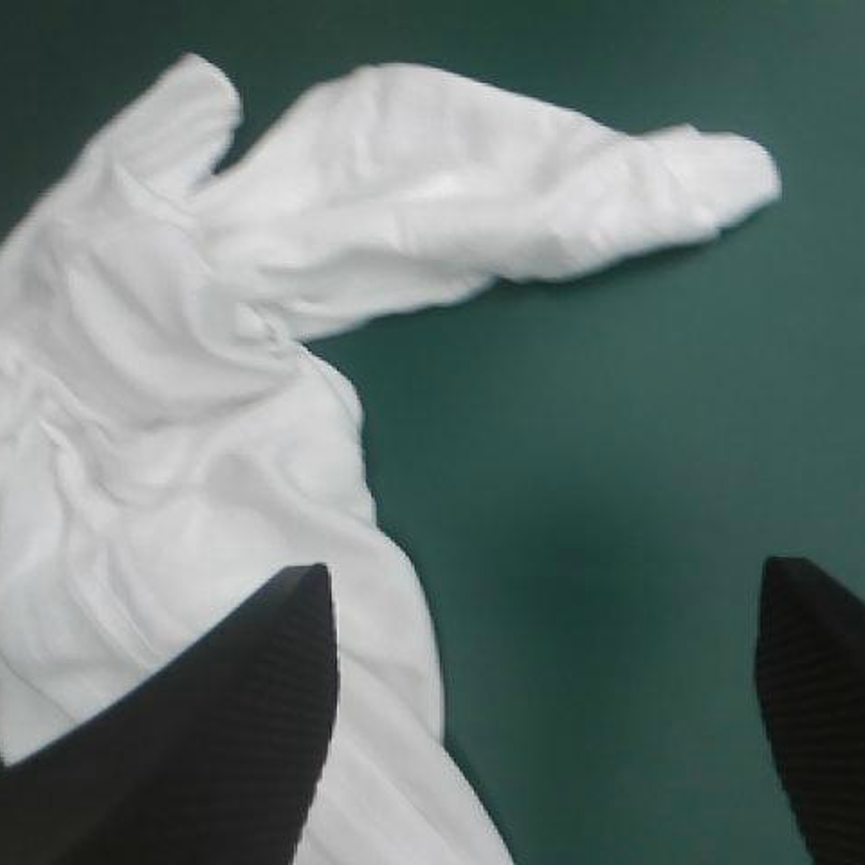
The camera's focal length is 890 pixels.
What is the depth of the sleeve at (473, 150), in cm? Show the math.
Actual size ≈ 8.2 cm
Edge pixels: (456, 75), (504, 277)
Size in the image = √((504 - 456)² + (277 - 75)²) = 208 px
Distance from the camera = focal length · actual size / size in the image = 890 · 8.2 / 208 = 35.1 cm
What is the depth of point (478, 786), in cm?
31.4
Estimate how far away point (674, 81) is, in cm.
34.0
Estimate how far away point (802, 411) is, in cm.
32.2
